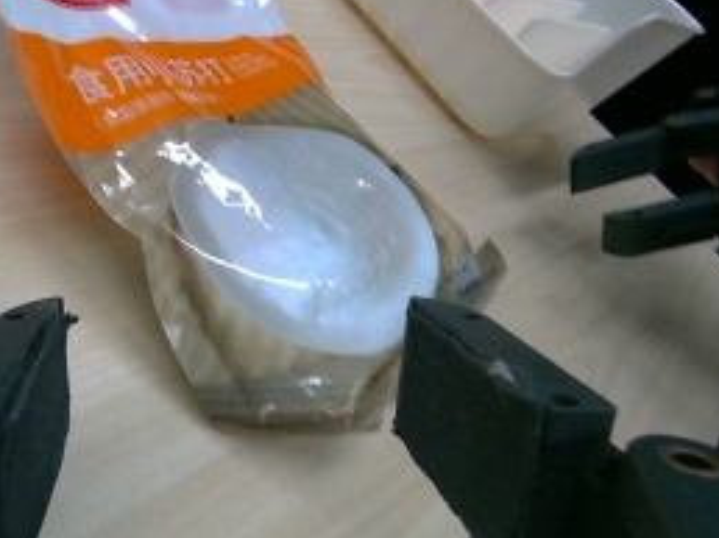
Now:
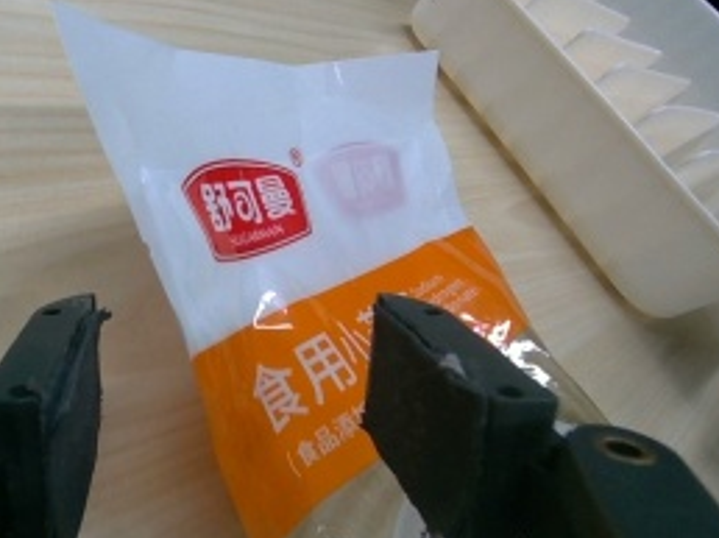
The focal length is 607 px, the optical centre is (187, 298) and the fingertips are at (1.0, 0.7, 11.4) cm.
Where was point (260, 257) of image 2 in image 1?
[83, 12]
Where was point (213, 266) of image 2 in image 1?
[39, 0]
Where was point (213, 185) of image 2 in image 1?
out of view
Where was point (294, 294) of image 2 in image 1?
[110, 36]
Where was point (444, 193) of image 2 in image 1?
[266, 9]
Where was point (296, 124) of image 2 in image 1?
out of view
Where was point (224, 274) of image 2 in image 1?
[50, 8]
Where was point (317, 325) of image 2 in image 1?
[124, 52]
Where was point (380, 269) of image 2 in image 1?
[197, 43]
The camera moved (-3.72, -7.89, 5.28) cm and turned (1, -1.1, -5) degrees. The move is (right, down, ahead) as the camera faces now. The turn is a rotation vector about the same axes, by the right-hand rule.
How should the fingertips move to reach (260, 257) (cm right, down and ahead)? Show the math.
In image 1: (83, 12)
Lens distortion: small
Without the rotation = (83, 12) rotated by (-1, 1.1, 5) degrees = (120, 18)
Parallax in y = 18 - 257 = -239 px
Pixels from centre = 18 - 298 = -280 px
Depth = (focal length * move down - pixels from centre * move ahead) / parallax = (607 * (-7.89) - (-280) * 5.28) / (-239) = (-4789.23 - (-1478.4)) / (-239) = -3310.83 / (-239) = 13.9 cm
Right of the camera = (x - centre x) * depth / focal length = (260 - 187) * 13.9 / 607 = 1.7 cm
Down from the camera = (y - centre y) * depth / focal length = (257 - 298) * 13.9 / 607 = -0.9 cm
From the fingertips = (right, down, depth) - fingertips = (1.7, -0.9, 13.9) - (1.0, 0.7, 11.4) = (0.7, -1.6, 2.5) cm
Between the fingers? no
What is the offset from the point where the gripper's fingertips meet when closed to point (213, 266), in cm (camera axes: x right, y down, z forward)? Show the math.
In image 1: (39, 0)
Lens distortion: small
Without the rotation = (39, 0) rotated by (-1, 1.1, 5) degrees = (78, 3)
Parallax in y = 3 - 266 = -263 px
Pixels from centre = 3 - 298 = -295 px
Depth = (focal length * move down - pixels from centre * move ahead) / parallax = (607 * (-7.89) - (-295) * 5.28) / (-263) = (-4789.23 - (-1557.6)) / (-263) = -3231.63 / (-263) = 12.3 cm
Right of the camera = (x - centre x) * depth / focal length = (213 - 187) * 12.3 / 607 = 0.5 cm
Down from the camera = (y - centre y) * depth / focal length = (266 - 298) * 12.3 / 607 = -0.6 cm
From the fingertips = (right, down, depth) - fingertips = (0.5, -0.6, 12.3) - (1.0, 0.7, 11.4) = (-0.5, -1.3, 0.9) cm
Between the fingers? maybe
